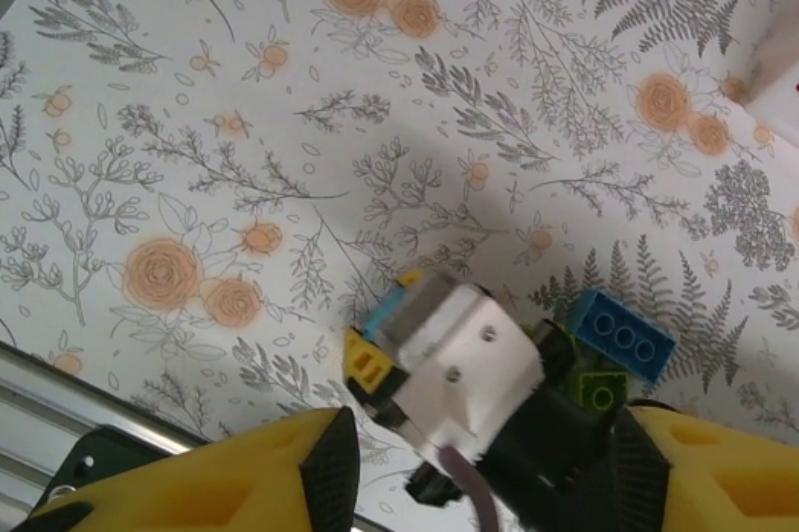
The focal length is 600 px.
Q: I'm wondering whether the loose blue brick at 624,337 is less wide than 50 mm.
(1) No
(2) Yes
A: (2) Yes
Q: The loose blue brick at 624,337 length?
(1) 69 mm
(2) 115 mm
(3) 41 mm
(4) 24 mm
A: (1) 69 mm
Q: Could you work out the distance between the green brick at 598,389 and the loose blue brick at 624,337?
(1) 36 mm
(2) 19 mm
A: (1) 36 mm
